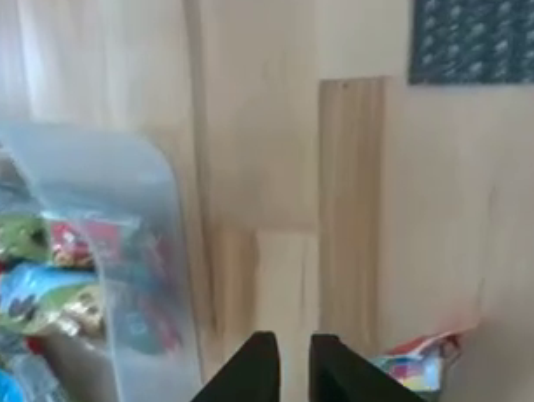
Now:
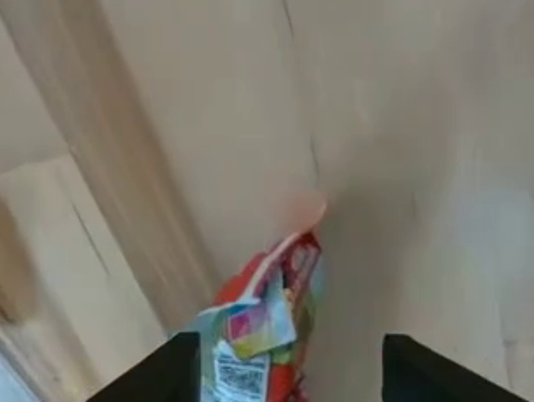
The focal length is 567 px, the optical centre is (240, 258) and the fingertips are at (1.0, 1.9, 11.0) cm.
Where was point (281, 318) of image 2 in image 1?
[431, 376]
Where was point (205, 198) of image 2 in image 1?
[393, 291]
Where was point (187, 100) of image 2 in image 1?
[410, 227]
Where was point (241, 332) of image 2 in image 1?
[402, 376]
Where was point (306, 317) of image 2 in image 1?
[442, 384]
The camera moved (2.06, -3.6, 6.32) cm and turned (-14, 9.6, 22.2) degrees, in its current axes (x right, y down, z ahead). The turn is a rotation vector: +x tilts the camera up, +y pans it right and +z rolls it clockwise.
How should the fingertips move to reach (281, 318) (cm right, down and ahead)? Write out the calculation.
In image 1: (431, 376)
Lens distortion: small
With the camera's turn undone = (431, 376) rotated by (14, -9.6, -22.2) degrees = (334, 178)
Disparity in y = 178 - 318 = -140 px
Pixels from centre = 178 - 258 = -80 px
Depth = (focal length * move down - pixels from centre * move ahead) / disparity = (567 * (-3.6) - (-80) * 6.32) / (-140) = (-2041.2 - (-505.6)) / (-140) = -1535.6 / (-140) = 11.0 cm
Right of the camera = (x - centre x) * depth / focal length = (281 - 240) * 11.0 / 567 = 0.8 cm
Down from the camera = (y - centre y) * depth / focal length = (318 - 258) * 11.0 / 567 = 1.2 cm
From the fingertips = (right, down, depth) - fingertips = (0.8, 1.2, 11.0) - (1.0, 1.9, 11.0) = (-0.2, -0.7, 0.0) cm
Would the fingertips close on that exact spot? yes
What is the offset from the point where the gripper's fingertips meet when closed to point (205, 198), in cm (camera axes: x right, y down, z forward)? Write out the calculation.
In image 1: (393, 291)
Lens distortion: small
With the camera's turn undone = (393, 291) rotated by (14, -9.6, -22.2) degrees = (274, 113)
Disparity in y = 113 - 198 = -85 px
Pixels from centre = 113 - 258 = -145 px
Depth = (focal length * move down - pixels from centre * move ahead) / disparity = (567 * (-3.6) - (-145) * 6.32) / (-85) = (-2041.2 - (-916.4)) / (-85) = -1124.8 / (-85) = 13.2 cm
Right of the camera = (x - centre x) * depth / focal length = (205 - 240) * 13.2 / 567 = -0.8 cm
Down from the camera = (y - centre y) * depth / focal length = (198 - 258) * 13.2 / 567 = -1.4 cm
From the fingertips = (right, down, depth) - fingertips = (-0.8, -1.4, 13.2) - (1.0, 1.9, 11.0) = (-1.8, -3.3, 2.2) cm
Would the fingertips close on that exact spot? no
